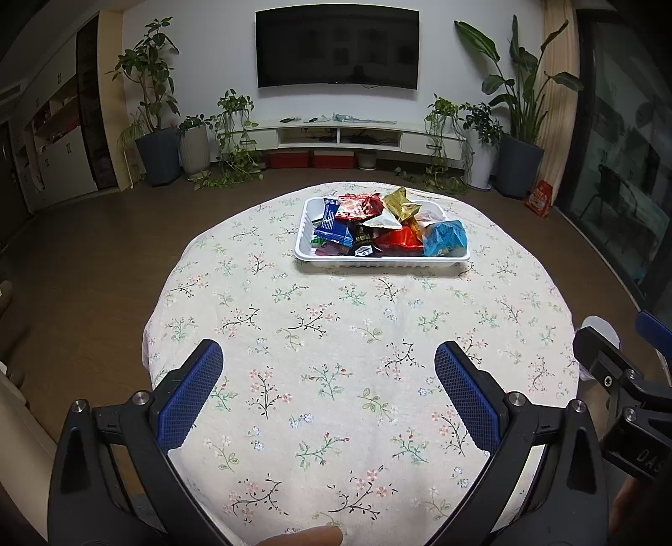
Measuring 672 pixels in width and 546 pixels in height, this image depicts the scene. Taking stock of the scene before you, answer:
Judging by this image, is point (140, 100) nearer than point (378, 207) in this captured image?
No

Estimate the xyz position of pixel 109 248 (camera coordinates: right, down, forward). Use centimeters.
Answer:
(-174.4, -18.5, 153.7)

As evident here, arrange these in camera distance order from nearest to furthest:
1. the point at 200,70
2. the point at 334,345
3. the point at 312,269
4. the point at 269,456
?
1. the point at 269,456
2. the point at 334,345
3. the point at 312,269
4. the point at 200,70

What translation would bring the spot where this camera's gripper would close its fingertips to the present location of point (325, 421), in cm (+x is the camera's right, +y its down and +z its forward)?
(-0.2, 13.2, 12.7)

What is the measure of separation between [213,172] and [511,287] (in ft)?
8.422

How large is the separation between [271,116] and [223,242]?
6.833 ft

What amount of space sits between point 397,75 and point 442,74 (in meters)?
0.471

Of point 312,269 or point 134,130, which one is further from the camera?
point 134,130

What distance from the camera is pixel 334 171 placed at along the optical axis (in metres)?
2.333

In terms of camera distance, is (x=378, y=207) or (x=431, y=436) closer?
(x=431, y=436)

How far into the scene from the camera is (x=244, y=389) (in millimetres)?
282

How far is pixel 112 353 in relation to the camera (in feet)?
2.944

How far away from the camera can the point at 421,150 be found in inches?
79.97

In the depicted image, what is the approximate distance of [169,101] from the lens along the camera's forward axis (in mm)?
1812

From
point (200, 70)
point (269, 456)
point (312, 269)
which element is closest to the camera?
point (269, 456)

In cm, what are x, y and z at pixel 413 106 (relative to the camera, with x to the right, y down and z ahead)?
(77.8, -149.9, 192.6)

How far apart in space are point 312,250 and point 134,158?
3.140 metres

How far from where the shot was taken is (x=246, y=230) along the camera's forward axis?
543 millimetres

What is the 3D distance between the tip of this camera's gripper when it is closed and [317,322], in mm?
238

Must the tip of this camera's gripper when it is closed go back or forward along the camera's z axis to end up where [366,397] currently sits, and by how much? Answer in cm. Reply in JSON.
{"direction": "forward", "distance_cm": 14.8}

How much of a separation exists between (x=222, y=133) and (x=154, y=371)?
7.132 feet

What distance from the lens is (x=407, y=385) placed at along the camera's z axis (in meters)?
0.289

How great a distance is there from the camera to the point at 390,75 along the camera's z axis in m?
1.651

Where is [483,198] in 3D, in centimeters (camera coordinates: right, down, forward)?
(138.4, -64.7, 195.9)

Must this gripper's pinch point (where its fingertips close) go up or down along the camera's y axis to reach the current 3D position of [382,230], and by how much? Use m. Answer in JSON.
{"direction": "up", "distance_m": 0.109}

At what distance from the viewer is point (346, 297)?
40.2 cm

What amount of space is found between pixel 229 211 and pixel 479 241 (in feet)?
5.746
